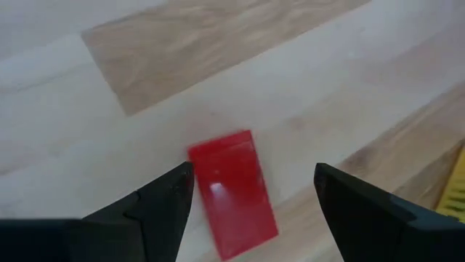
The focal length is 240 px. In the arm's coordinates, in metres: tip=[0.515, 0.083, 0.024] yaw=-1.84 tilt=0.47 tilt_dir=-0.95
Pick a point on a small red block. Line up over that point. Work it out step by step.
Small red block: pixel (232, 193)
Spot straight below the gripper: (243, 167)
Offset right in the picture ≈ -0.006 m
Offset up in the picture ≈ -0.013 m
Picture right, in the arm's axes = (cos(yaw), sin(yaw)) = (cos(-1.84), sin(-1.84)) = (-0.266, -0.964)
Picture up, in the arm's axes = (-sin(yaw), cos(yaw)) = (0.964, -0.266)
Move = offset right · picture right + offset up · picture up = -0.006 · (-0.266, -0.964) + (-0.013) · (0.964, -0.266) = (-0.011, 0.009) m
Target = tip + move = (0.515, 0.083) + (-0.011, 0.009) = (0.504, 0.092) m
Length of the move = √((-0.011)² + 0.009²) = 0.014 m
Lined up already (within 0.02 m)? 0.014 < 0.02, so yes
